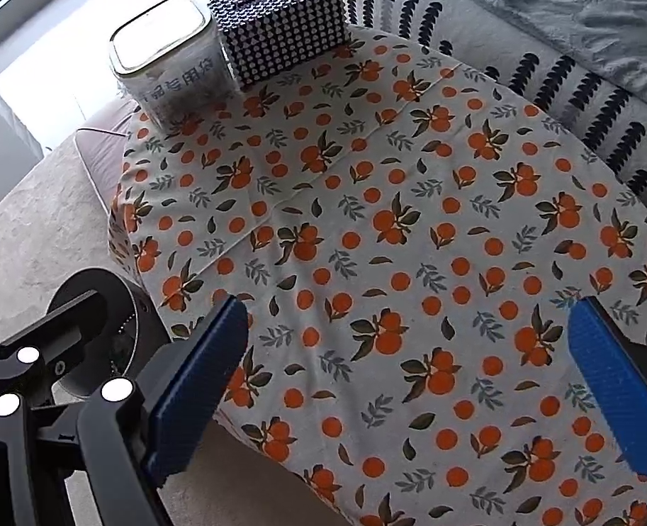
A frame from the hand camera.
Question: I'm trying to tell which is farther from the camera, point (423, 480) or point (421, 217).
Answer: point (421, 217)

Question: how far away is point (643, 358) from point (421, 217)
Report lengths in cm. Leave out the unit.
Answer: 40.4

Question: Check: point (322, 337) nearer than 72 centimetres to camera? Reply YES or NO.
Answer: YES

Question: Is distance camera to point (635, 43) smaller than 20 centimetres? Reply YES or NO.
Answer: NO

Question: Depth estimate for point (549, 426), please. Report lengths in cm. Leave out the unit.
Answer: 36.7

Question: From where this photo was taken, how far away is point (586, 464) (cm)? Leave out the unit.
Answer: 34.2

